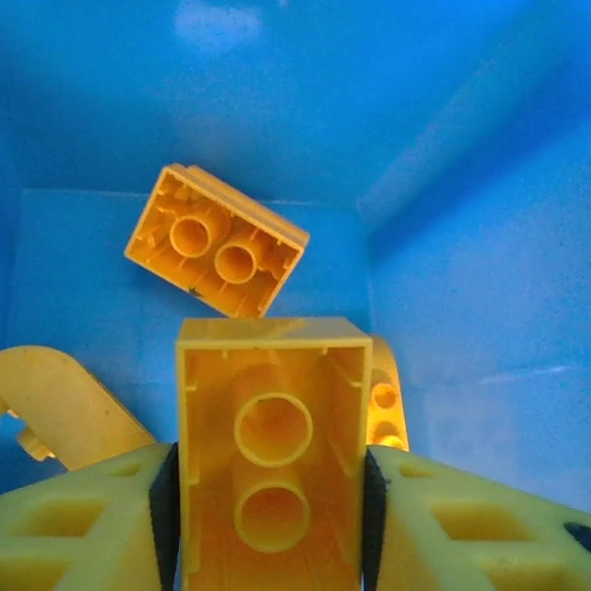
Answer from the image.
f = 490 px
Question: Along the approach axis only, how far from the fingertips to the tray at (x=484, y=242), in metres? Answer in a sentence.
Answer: The forward distance from the fingertips along the approach axis to the tray at (x=484, y=242) is 0.046 metres.

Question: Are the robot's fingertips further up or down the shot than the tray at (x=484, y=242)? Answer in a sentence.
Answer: In the shot, the robot's fingertips appear further down.

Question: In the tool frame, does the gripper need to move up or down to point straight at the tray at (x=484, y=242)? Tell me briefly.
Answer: It's up in the gripper's frame.

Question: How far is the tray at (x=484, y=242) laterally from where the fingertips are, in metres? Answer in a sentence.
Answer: Compared with the fingertips, the tray at (x=484, y=242) sits off to the side by 0.054 metres to the right.

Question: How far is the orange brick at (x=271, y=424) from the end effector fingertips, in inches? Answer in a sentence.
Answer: The orange brick at (x=271, y=424) lies roughly 0.5 inches from the fingertips.

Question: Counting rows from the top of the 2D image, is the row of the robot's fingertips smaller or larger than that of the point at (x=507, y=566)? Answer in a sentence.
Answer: The row number is smaller for the robot's fingertips.

